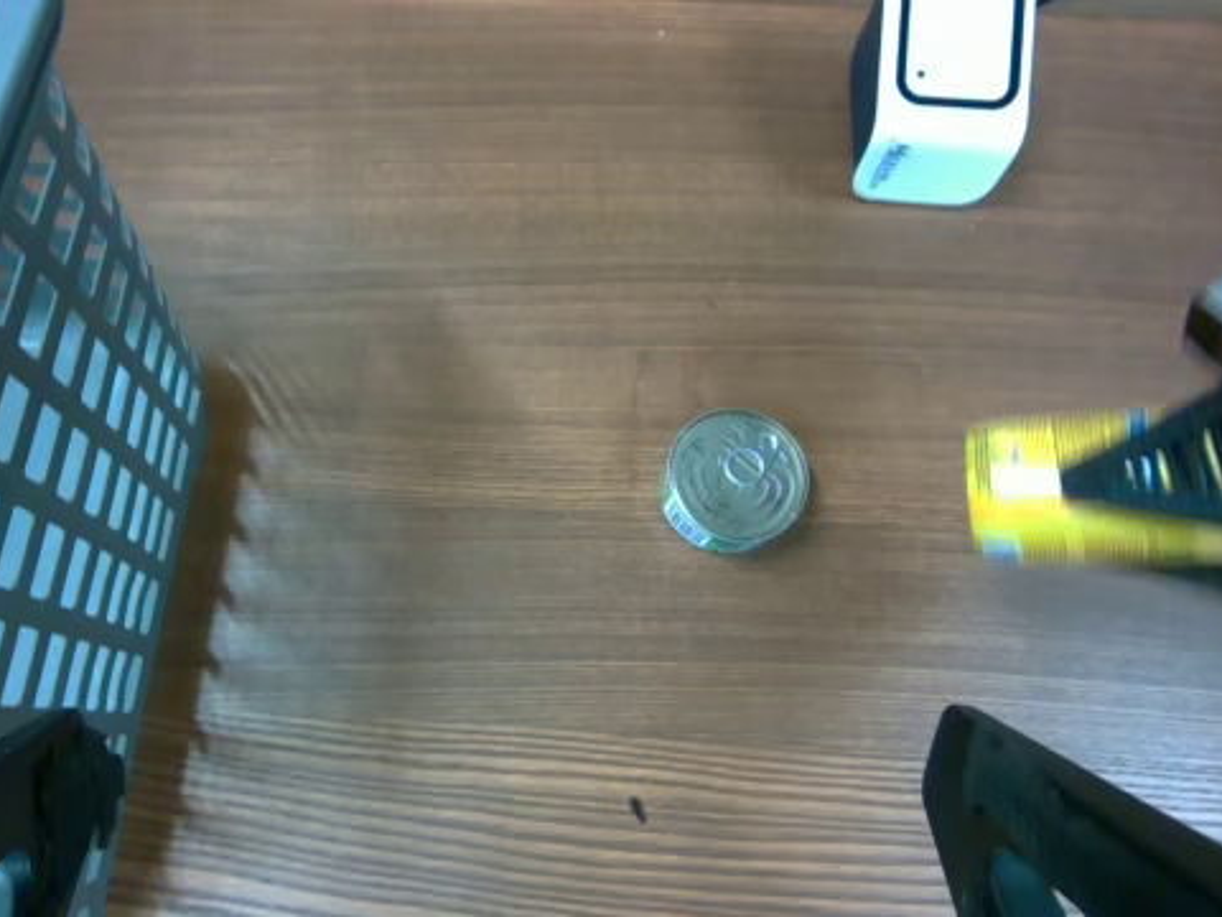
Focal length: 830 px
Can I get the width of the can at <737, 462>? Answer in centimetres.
7.7 centimetres
